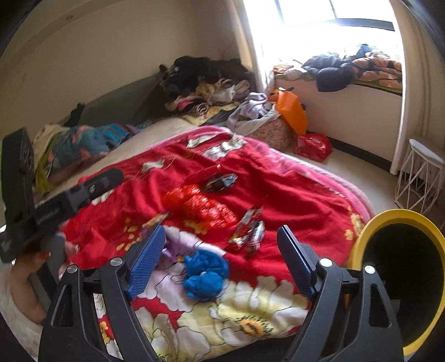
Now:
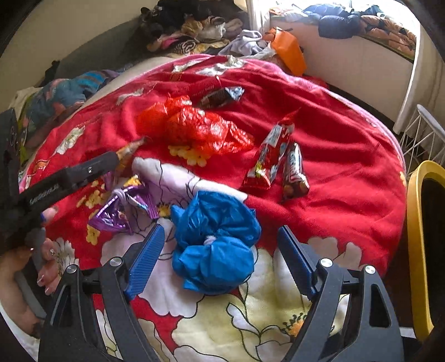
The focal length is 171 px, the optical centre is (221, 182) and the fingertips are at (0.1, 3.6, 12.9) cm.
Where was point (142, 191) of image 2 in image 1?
[168, 246]
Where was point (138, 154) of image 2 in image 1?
[165, 223]
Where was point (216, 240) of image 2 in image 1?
[205, 273]
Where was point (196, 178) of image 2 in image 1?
[200, 241]
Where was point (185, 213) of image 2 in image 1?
[191, 260]
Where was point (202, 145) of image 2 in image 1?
[204, 221]
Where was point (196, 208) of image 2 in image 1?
[197, 258]
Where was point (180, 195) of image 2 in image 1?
[190, 250]
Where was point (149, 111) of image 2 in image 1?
[171, 195]
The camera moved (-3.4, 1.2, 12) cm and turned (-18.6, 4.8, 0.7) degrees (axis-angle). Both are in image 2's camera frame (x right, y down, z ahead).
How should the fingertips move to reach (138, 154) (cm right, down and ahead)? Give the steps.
Same point in image 1: (165, 223)
Lens distortion: too large to triangulate
Depth ~ 18.2 cm
Right of the camera ~ -9.7 cm
Down from the camera ~ -3.3 cm
Offset = (right, down, depth) - fingertips = (-9.7, -3.3, 18.2) - (0.1, 3.6, 12.9) = (-9.8, -6.9, 5.3) cm
If I closed now, would that point be between the fingertips? no
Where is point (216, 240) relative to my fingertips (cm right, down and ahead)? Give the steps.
Same point in image 1: (205, 273)
Lens distortion: too large to triangulate
Depth ~ 10.7 cm
Right of the camera ~ -0.3 cm
Down from the camera ~ 3.8 cm
Offset = (right, down, depth) - fingertips = (-0.3, 3.8, 10.7) - (0.1, 3.6, 12.9) = (-0.4, 0.2, -2.2) cm
If I closed now, would that point be between the fingertips? yes
